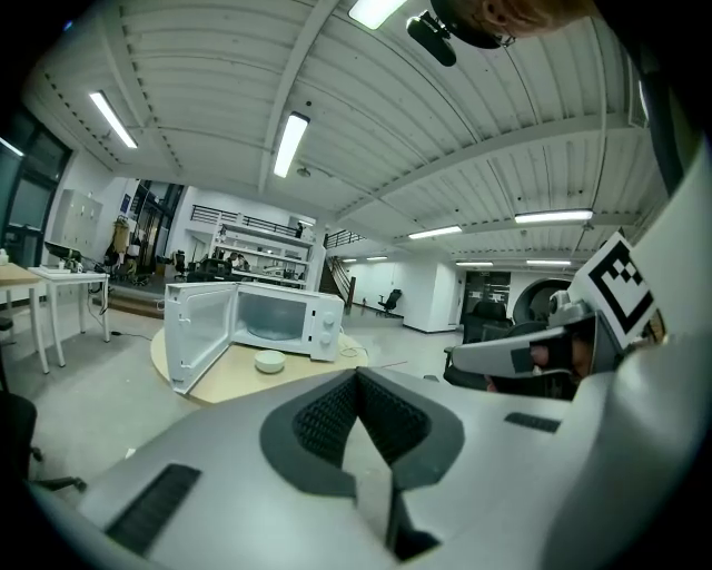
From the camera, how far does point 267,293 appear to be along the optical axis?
2.008 feet

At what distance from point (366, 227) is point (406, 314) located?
10.376 ft

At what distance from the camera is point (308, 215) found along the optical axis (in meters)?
3.74

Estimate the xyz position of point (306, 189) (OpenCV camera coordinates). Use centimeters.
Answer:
(-99.8, -198.1, 311.1)

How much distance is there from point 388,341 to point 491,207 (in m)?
3.53

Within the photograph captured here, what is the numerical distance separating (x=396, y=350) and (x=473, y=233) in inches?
124.70

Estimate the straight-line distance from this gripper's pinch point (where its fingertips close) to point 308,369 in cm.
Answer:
54.1

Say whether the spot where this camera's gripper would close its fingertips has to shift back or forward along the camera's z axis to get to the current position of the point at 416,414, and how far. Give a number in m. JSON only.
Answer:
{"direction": "back", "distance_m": 0.054}

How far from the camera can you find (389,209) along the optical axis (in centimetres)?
348.5

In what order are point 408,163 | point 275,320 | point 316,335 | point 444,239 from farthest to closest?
point 444,239
point 408,163
point 275,320
point 316,335

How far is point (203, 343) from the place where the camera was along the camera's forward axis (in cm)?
36.9

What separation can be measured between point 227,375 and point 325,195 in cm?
364.5

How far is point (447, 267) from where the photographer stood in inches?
210.81

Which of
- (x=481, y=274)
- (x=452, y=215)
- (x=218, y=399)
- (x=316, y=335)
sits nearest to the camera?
(x=218, y=399)

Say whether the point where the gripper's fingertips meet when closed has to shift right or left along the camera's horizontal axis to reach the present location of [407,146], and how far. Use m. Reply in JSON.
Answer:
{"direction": "right", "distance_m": 0.655}

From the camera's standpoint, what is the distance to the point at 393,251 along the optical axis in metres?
5.91

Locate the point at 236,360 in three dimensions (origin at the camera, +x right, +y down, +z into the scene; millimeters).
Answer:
(-414, 259, 488)

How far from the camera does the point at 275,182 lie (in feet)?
9.32

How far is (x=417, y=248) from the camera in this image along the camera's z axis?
5.49 metres

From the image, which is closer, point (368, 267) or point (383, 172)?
point (383, 172)

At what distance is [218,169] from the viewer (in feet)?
7.49

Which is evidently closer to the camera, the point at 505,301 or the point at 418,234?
the point at 418,234

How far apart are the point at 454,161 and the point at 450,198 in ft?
3.71

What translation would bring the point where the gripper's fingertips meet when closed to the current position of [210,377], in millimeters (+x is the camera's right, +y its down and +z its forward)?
(-415, 207, 242)

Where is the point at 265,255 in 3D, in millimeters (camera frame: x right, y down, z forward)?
(-1704, -581, 2947)

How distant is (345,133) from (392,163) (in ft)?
2.63

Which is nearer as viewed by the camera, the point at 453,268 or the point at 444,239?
the point at 444,239
